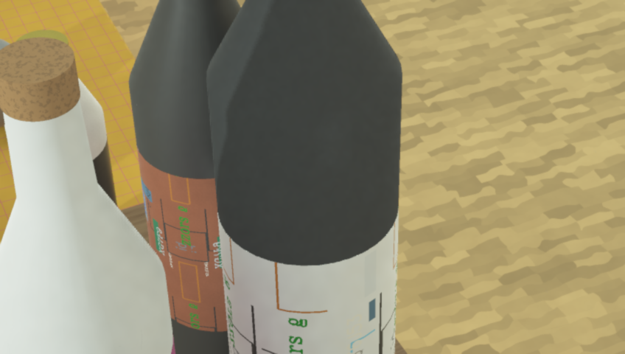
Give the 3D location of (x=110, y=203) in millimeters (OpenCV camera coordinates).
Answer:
(-81, 11, 529)

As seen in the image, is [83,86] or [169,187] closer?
[169,187]

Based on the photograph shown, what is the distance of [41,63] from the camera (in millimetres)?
479

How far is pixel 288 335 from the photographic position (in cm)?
63.7

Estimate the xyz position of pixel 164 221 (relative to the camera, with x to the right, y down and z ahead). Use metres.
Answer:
(-0.078, 0.023, 0.693)

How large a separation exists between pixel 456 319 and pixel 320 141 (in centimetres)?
110.3

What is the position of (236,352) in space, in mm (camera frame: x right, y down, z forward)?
(-39, 90, 676)

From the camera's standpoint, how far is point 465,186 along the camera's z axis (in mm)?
1830

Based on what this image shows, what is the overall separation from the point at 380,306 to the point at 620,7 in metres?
1.64

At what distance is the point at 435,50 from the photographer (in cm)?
209.3

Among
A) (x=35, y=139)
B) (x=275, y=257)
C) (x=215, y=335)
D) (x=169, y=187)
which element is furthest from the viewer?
(x=215, y=335)

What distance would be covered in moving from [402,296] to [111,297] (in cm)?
116.2

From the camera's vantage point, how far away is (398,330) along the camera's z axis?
162.1 cm

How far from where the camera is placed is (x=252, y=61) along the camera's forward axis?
1.831ft

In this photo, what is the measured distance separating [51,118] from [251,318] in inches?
7.74

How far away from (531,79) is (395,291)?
1409 millimetres

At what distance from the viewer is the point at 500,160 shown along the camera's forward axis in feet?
6.15

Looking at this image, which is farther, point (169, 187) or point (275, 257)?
point (169, 187)

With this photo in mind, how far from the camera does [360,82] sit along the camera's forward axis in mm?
560

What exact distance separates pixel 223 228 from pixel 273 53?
0.360 ft

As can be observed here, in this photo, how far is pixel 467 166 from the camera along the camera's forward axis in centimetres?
186.6

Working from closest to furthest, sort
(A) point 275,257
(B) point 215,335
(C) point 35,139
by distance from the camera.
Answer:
1. (C) point 35,139
2. (A) point 275,257
3. (B) point 215,335

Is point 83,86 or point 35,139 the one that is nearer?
point 35,139
